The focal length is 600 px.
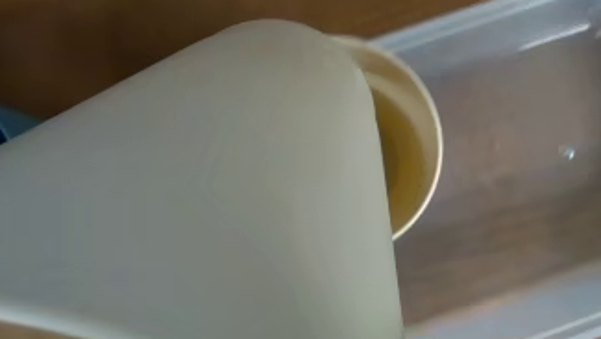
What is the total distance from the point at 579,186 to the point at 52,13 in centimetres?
38.5

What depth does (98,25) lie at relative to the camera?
0.45m

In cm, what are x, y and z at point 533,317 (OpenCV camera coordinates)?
(14.3, 9.2, 35.2)

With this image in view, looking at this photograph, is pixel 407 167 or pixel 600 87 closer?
pixel 407 167

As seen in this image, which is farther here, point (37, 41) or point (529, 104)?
point (37, 41)

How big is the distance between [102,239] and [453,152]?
1.189 feet

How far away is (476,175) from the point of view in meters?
0.40

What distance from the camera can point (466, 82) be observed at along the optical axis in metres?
0.41

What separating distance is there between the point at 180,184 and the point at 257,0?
1.216ft

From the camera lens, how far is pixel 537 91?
0.40 metres

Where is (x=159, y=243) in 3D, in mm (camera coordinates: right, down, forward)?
(-15, 8, 69)

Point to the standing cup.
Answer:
[407, 152]

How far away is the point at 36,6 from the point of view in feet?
1.48

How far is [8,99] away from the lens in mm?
451

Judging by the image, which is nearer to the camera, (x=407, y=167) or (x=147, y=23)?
(x=407, y=167)

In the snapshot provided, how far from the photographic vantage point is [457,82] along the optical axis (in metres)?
0.41

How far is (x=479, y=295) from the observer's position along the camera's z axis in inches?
15.71

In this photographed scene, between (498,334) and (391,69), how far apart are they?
0.25 meters
